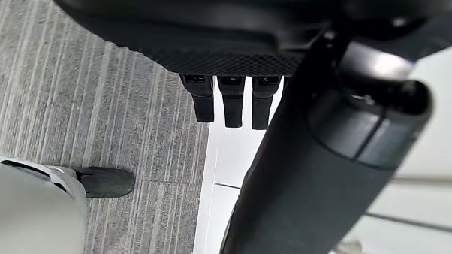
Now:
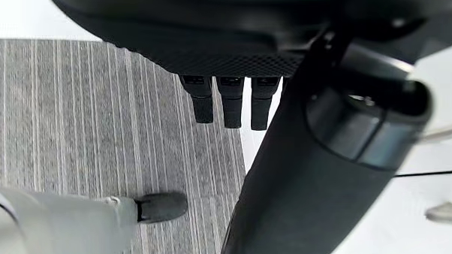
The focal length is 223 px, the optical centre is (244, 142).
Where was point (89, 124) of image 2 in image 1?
[50, 71]
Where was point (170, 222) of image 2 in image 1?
[111, 199]
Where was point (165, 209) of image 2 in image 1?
[108, 183]
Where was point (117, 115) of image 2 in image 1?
[84, 71]
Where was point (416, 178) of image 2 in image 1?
hidden
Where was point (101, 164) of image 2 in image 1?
[51, 117]
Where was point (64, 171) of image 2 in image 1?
[7, 115]
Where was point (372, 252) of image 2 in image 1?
out of view
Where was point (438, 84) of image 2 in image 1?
hidden
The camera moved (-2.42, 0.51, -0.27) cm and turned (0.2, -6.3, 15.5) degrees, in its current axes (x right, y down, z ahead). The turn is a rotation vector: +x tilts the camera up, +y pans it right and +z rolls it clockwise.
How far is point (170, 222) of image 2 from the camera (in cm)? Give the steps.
Match in image 1: (111, 199)
Lens distortion: small
Corrected for the turn = (111, 199) rotated by (-0.2, 6.3, -15.5) degrees = (161, 225)
Parallax in x = 161 - 170 = -9 px, too small to triangulate
Depth ≈ 55.2 cm
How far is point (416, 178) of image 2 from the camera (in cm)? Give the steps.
Match in image 1: hidden, so can't triangulate
Depth ≈ 20.4 cm
